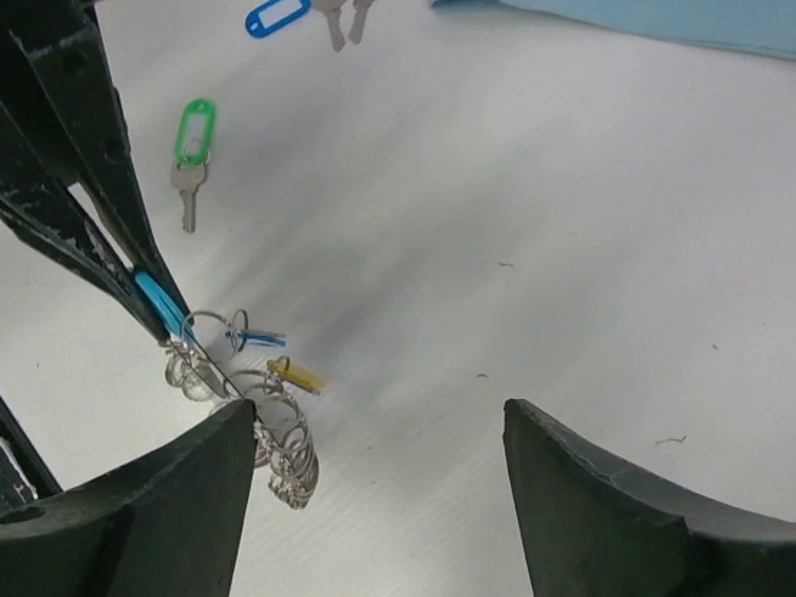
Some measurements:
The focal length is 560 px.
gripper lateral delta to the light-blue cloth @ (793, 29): right by 237 mm
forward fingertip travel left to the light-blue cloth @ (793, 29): 261 mm
